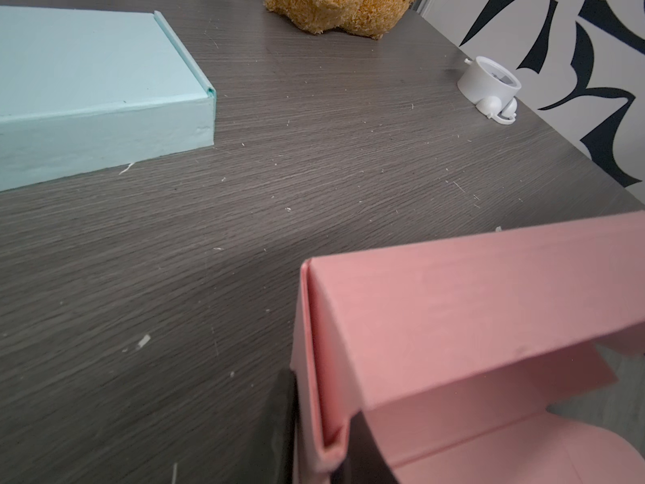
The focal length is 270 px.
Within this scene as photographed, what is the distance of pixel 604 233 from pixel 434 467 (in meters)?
0.128

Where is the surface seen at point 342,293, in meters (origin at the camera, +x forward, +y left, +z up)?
(0.071, -0.005, -0.012)

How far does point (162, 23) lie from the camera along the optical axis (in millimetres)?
202

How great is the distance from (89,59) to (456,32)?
0.770 metres

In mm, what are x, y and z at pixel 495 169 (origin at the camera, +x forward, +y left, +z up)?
(358, -221, 88)

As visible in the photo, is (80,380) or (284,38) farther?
(284,38)

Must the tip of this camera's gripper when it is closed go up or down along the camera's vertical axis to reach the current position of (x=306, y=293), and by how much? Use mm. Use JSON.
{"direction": "up", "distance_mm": 34}

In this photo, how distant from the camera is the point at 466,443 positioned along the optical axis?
15.6 centimetres

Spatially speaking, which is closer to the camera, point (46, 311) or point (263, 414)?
point (263, 414)

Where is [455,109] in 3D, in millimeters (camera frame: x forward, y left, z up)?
(417, -202, 190)

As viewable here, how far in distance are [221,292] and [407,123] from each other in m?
0.298

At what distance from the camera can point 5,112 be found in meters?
0.124

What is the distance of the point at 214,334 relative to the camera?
14.8 cm

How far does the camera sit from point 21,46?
0.477ft

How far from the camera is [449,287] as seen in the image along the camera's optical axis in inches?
3.10

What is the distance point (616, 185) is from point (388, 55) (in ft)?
1.415

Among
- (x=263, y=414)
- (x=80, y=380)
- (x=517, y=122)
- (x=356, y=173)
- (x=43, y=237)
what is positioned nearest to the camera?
(x=263, y=414)

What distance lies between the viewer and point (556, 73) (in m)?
0.543

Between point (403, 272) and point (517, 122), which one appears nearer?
point (403, 272)

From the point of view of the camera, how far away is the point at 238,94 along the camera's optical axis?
0.848 ft

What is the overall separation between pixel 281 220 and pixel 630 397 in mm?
308

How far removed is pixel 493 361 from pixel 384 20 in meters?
0.487

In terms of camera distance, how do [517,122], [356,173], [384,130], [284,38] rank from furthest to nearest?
[517,122], [284,38], [384,130], [356,173]

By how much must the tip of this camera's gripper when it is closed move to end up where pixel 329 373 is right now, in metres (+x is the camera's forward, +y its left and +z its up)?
(-0.031, -0.007, 0.018)

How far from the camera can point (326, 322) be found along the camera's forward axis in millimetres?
68

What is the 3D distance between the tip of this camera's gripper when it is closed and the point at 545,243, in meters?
0.095

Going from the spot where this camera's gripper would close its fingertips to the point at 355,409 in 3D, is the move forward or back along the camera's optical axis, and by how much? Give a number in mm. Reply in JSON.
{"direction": "back", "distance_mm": 40}
